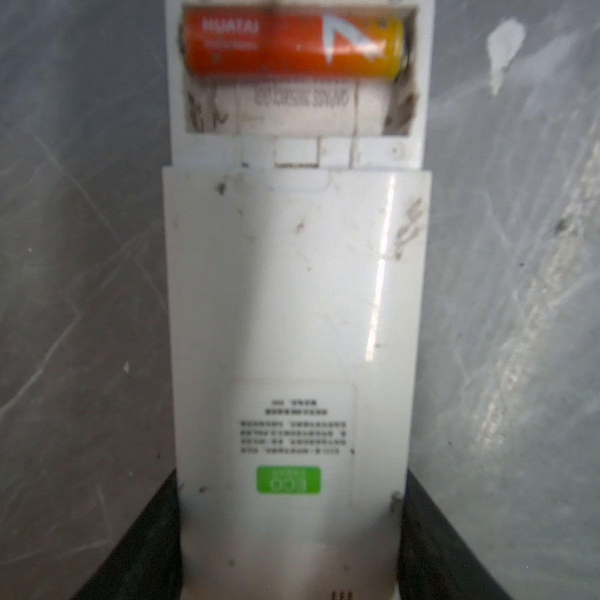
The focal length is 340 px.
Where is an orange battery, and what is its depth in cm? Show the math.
Location: (237, 42)
Edge pixels: (180, 42), (405, 45)
Span in the image = sqrt((405 - 180)^2 + (45 - 42)^2) = 225 px
Physical span: about 4.4 cm
Depth = focal length * physical span / span in the image = 340 * 4.4 / 225 = 6.6 cm
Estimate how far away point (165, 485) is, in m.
0.084
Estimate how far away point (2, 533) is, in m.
0.134
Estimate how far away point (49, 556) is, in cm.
13.1
